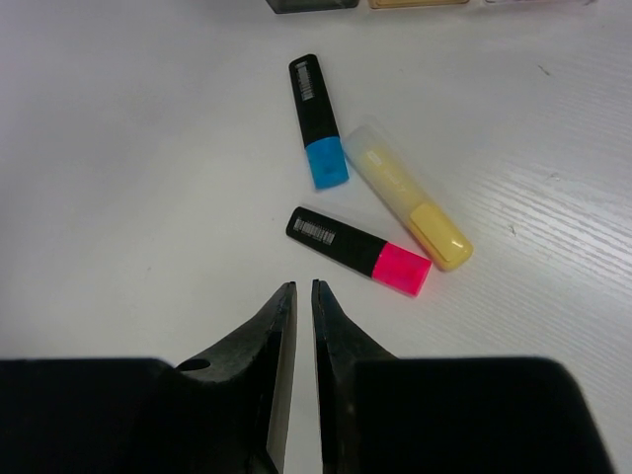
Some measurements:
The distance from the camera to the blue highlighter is 11.2 inches.
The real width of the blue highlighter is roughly 1.1 inches.
